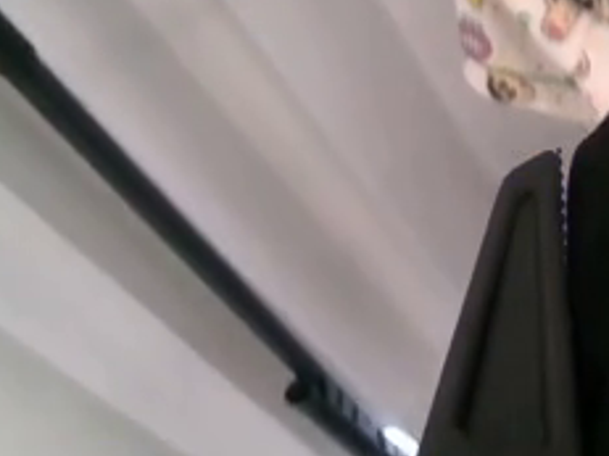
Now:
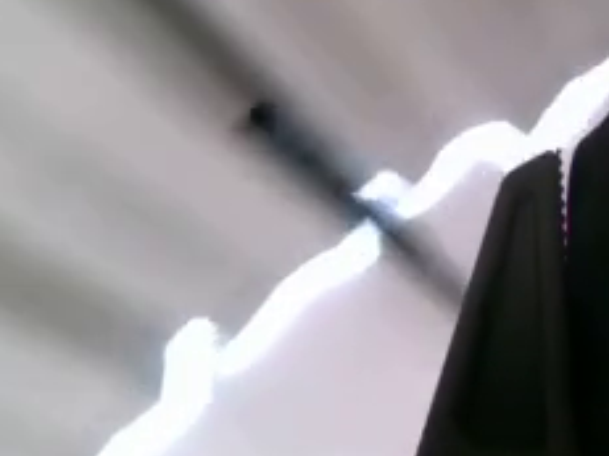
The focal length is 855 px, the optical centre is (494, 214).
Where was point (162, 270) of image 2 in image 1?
out of view
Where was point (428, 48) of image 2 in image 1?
[448, 298]
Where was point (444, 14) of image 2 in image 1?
[463, 267]
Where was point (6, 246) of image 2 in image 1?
out of view
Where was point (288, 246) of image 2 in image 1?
out of view
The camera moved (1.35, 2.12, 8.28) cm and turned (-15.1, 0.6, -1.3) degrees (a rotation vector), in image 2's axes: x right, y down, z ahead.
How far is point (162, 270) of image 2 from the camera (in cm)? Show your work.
Same point in image 1: out of view, so can't triangulate
Depth by eye ~ 139.2 cm
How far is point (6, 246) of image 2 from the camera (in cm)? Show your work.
Same point in image 1: out of view, so can't triangulate
Depth by eye ~ 121.4 cm
